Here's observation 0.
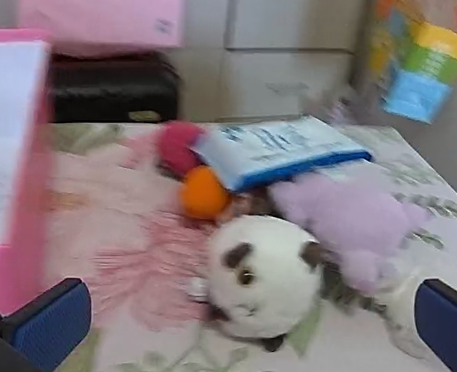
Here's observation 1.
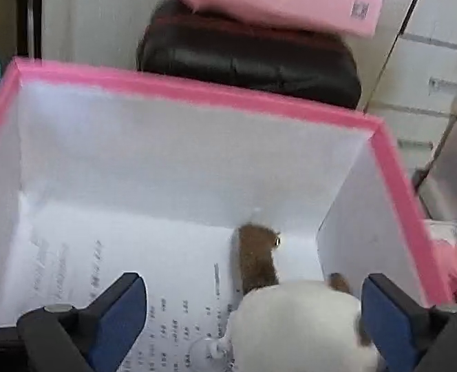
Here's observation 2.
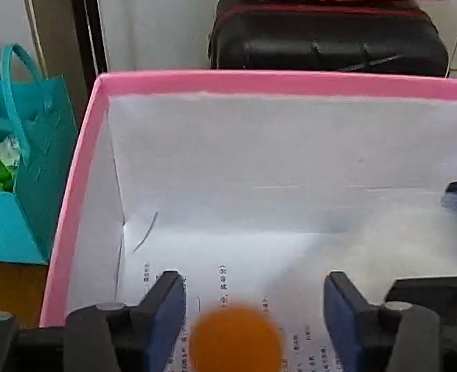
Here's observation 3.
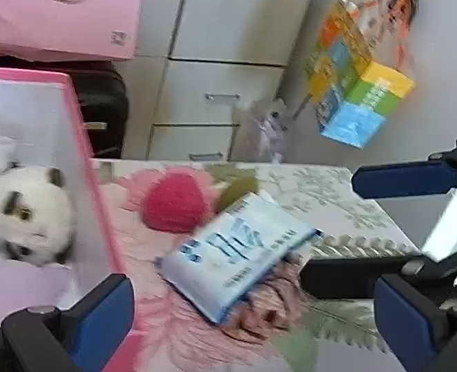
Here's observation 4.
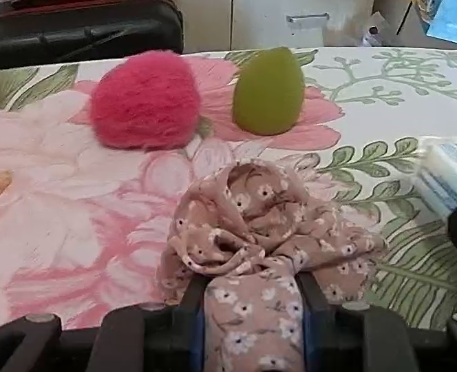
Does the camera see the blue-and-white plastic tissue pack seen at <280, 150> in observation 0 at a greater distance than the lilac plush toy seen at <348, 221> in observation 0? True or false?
true
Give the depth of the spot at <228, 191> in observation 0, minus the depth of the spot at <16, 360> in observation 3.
28.4cm
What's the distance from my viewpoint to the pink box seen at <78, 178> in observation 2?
17.4cm
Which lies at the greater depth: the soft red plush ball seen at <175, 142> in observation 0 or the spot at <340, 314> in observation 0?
the soft red plush ball seen at <175, 142> in observation 0
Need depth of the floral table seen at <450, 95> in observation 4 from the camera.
34.4cm
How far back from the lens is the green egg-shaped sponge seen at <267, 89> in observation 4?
28.0cm
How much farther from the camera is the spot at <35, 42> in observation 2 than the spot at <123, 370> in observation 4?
92.2cm
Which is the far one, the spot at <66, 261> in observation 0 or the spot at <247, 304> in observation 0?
the spot at <66, 261> in observation 0
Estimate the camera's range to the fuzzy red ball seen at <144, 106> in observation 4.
26.1cm
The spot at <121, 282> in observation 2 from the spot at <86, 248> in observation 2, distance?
7.8cm
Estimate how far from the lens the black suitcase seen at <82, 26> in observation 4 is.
73.8cm
